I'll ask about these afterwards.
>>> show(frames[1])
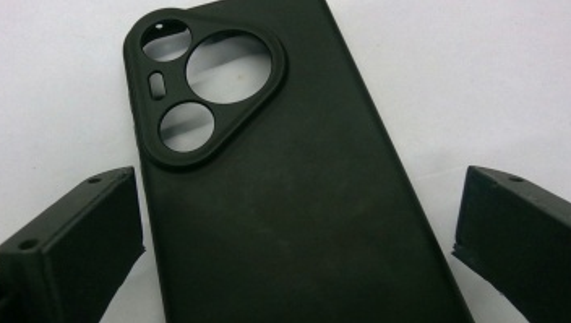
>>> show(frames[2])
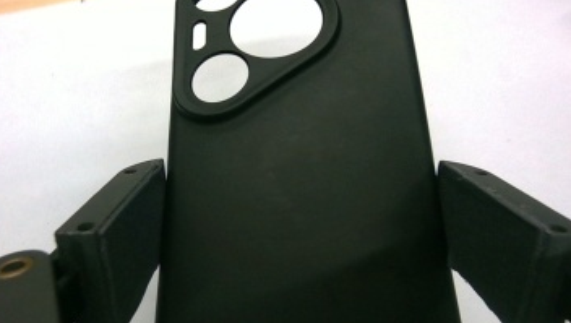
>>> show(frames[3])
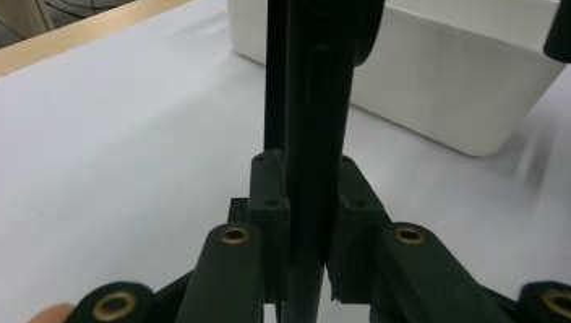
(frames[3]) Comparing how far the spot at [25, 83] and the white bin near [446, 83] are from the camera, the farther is the spot at [25, 83].
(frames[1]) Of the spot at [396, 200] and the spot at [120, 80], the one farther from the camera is the spot at [120, 80].
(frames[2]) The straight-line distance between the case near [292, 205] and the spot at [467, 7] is 11 in.
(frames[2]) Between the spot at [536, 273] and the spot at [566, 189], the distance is 7 in.
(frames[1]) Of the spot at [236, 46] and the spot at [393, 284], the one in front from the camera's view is the spot at [393, 284].
